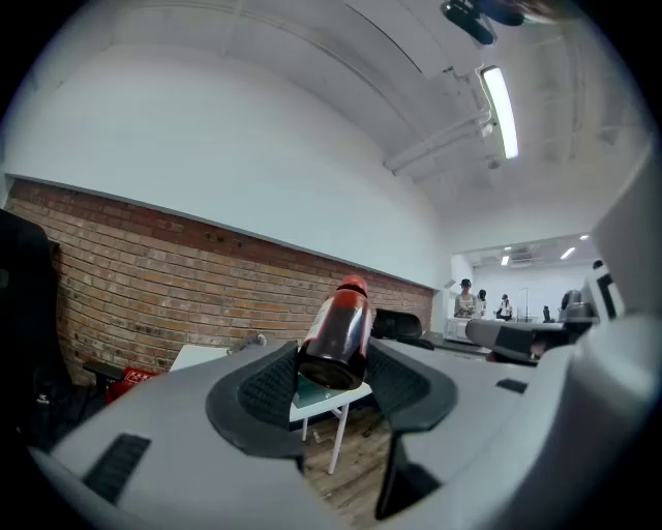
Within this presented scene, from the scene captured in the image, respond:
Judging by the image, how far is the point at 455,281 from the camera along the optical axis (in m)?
2.586

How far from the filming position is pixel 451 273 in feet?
8.301

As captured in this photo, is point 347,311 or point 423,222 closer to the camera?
point 347,311

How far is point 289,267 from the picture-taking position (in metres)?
1.065

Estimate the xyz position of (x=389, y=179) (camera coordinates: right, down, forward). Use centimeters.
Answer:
(75.8, -110.9, 179.9)

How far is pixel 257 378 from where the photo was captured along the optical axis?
64mm

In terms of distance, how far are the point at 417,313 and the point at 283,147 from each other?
2.655m

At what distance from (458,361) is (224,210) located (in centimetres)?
98.7

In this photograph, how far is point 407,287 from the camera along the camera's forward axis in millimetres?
2027

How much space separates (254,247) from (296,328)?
0.620 metres

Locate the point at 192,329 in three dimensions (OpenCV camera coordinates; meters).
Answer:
(-0.772, 0.362, 0.671)

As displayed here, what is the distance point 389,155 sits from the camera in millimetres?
1914

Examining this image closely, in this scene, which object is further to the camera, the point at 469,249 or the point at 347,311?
the point at 469,249

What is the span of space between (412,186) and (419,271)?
1.402 meters

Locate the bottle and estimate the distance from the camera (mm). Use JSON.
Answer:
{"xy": [338, 329], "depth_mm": 106}

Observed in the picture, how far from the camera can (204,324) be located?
28.09 inches

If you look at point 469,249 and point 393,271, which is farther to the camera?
point 469,249

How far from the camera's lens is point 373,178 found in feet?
5.176
